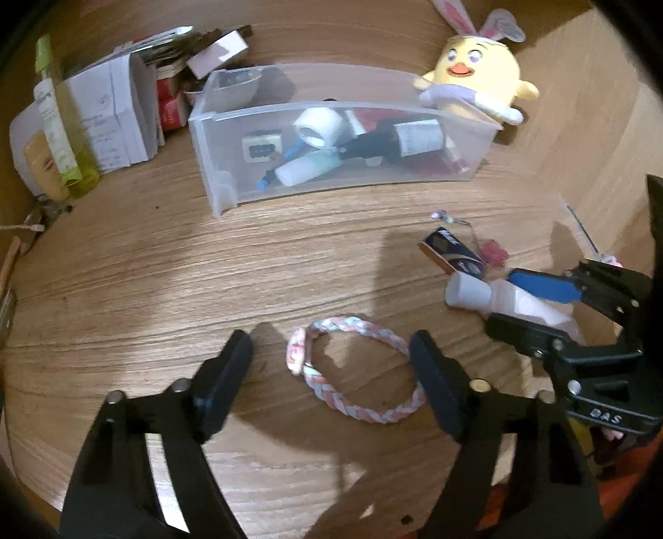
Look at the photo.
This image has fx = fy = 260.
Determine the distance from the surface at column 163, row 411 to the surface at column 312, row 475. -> About 2.9 inches
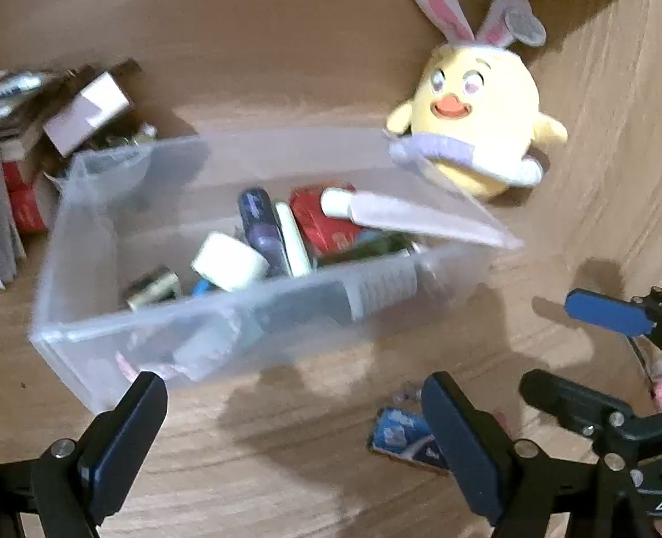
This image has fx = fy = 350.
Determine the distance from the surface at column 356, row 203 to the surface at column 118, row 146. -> About 8.0 inches
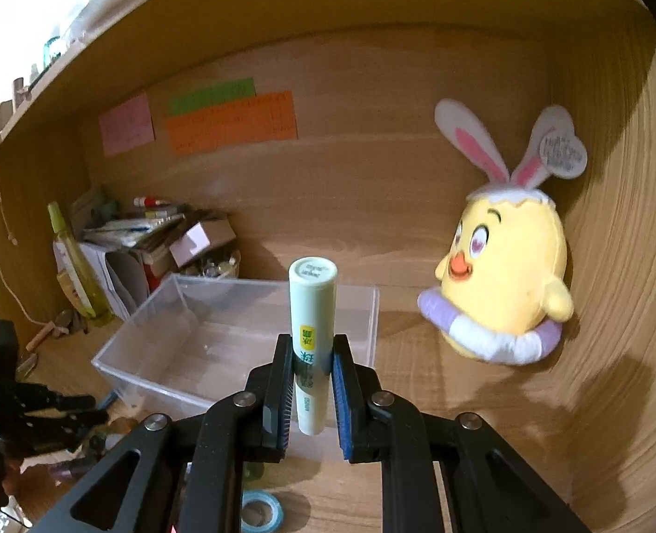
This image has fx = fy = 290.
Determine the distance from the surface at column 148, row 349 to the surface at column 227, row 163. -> About 10.6 inches
